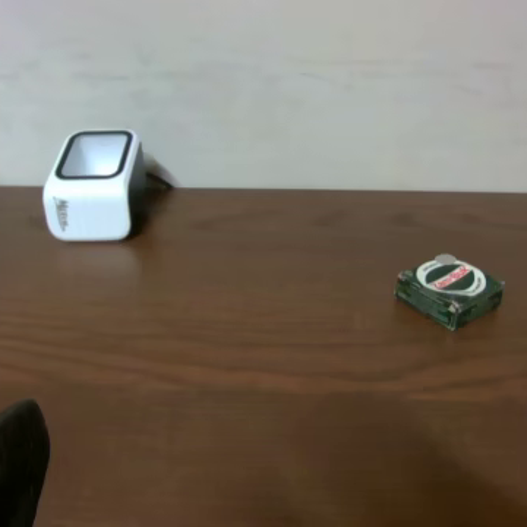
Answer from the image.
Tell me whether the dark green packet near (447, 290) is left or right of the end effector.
The dark green packet near (447, 290)? right.
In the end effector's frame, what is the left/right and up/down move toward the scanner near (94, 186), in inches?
To center the scanner near (94, 186) on the tool axis, the gripper moves 7.4 in left and 2.3 in down.
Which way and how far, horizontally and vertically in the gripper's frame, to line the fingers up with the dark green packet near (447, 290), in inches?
Move the gripper 5.3 in right and 4.3 in down.
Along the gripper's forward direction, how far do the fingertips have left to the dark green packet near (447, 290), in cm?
Approx. 26.7 cm.
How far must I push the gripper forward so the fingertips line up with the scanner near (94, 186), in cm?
The scanner near (94, 186): 39.5 cm.
